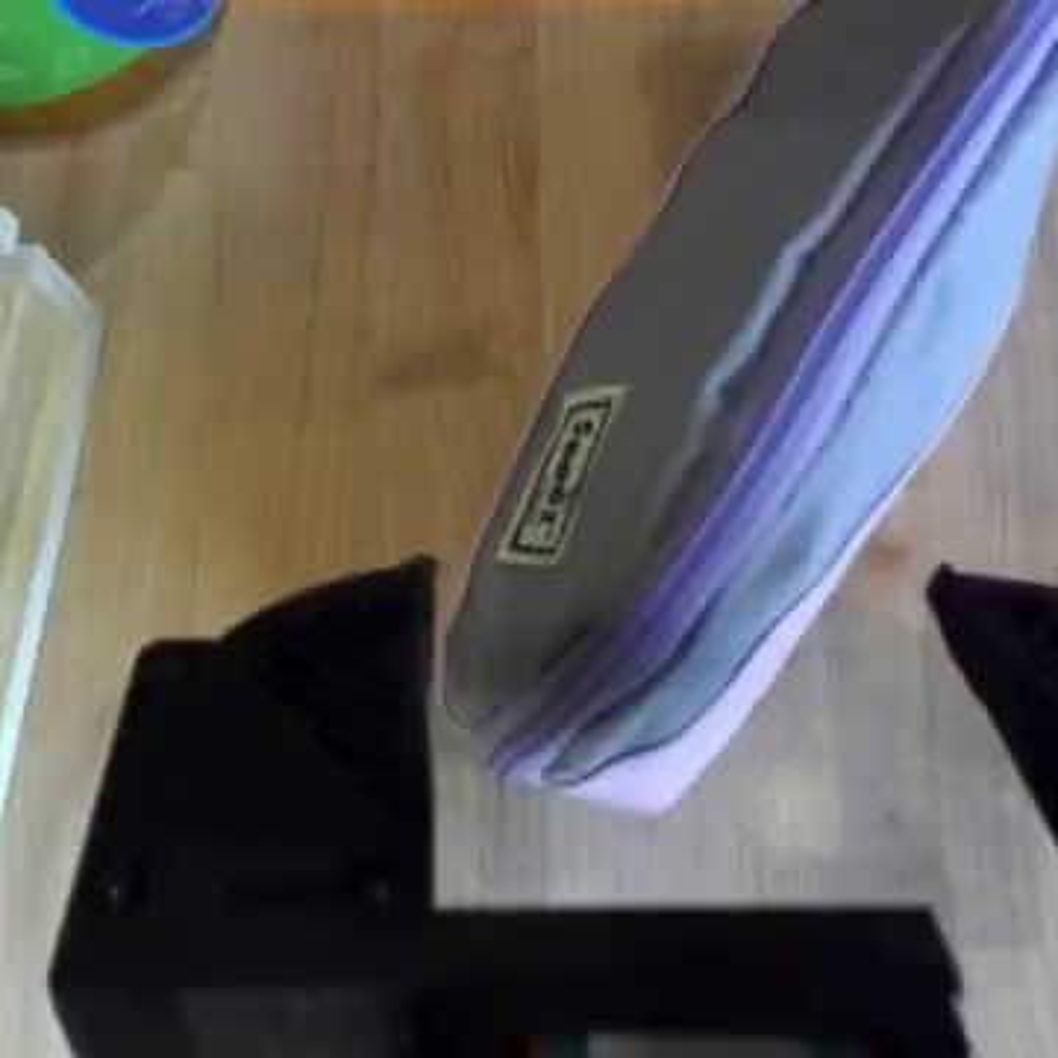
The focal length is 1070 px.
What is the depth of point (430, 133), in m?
0.308
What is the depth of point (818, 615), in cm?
26.7
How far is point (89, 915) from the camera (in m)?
0.103
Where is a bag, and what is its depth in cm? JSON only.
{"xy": [794, 321], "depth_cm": 17.9}
